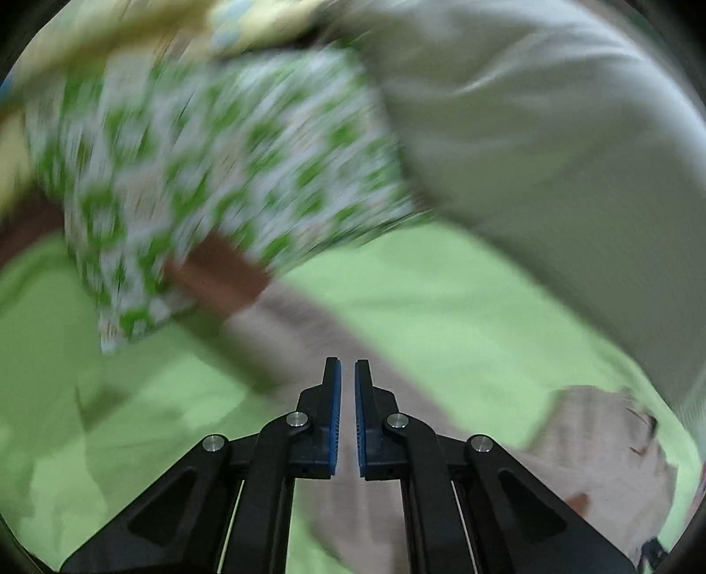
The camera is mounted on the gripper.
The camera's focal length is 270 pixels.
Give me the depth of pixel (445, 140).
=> 26.3 centimetres.
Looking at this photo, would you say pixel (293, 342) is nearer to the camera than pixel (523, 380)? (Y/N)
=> Y.
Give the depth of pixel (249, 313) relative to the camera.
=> 20.1 centimetres.
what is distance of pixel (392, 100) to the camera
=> 26.0 centimetres.
